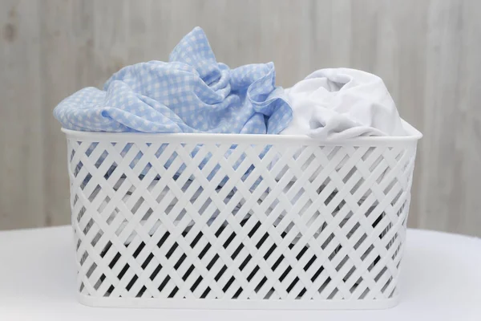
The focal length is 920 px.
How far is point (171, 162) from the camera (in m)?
0.898
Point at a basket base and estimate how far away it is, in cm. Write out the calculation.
Pixel: (239, 304)
Edge pixels: (80, 302), (395, 304)
Size in pixels = √((395 − 80)² + (304 − 302)²) = 315 px
True size ≈ 30.9 cm
Depth = focal length × true size / size in pixels = 920 × 30.9 / 315 = 90.2 cm
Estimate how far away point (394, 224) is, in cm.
90.8
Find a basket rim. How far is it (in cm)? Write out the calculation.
Pixel: (241, 139)
Edge pixels: (62, 129), (418, 139)
Size in pixels = √((418 − 62)² + (139 − 129)²) = 356 px
True size ≈ 34.1 cm
Depth = focal length × true size / size in pixels = 920 × 34.1 / 356 = 88.1 cm
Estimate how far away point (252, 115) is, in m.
0.949
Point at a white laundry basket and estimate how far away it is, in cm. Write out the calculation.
Pixel: (239, 219)
Edge pixels: (73, 219), (405, 221)
Size in pixels = √((405 − 73)² + (221 − 219)²) = 332 px
True size ≈ 32.4 cm
Depth = focal length × true size / size in pixels = 920 × 32.4 / 332 = 89.8 cm
